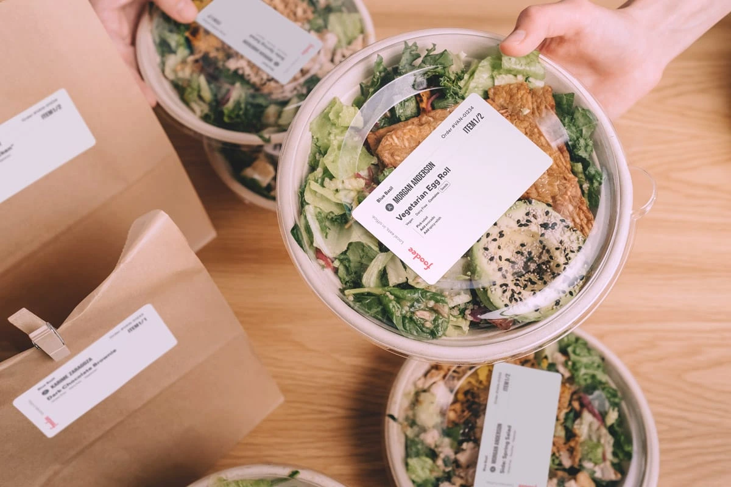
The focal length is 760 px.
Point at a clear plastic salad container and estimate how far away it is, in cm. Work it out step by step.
Location: (511, 251)
Endpoints: (289, 134), (622, 266)
Apparent size = √((622 − 289)² + (266 − 134)²) = 358 px
Physical size ≈ 19.1 cm
Distance from the camera = focal length × physical size / apparent size = 760 × 19.1 / 358 = 40.5 cm
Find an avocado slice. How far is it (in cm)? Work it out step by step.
Location: (526, 257)
Endpoints: (487, 306), (558, 214)
Apparent size = √((558 − 487)² + (306 − 214)²) = 116 px
Physical size ≈ 6.1 cm
Distance from the camera = focal length × physical size / apparent size = 760 × 6.1 / 116 = 40.0 cm
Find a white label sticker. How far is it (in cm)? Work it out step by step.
Location: (452, 187)
Endpoints: (388, 248), (515, 128)
Apparent size = √((515 − 388)² + (248 − 128)²) = 175 px
Physical size ≈ 9.1 cm
Distance from the camera = focal length × physical size / apparent size = 760 × 9.1 / 175 = 39.5 cm
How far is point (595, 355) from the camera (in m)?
0.52
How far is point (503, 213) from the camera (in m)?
0.40
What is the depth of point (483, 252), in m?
0.40
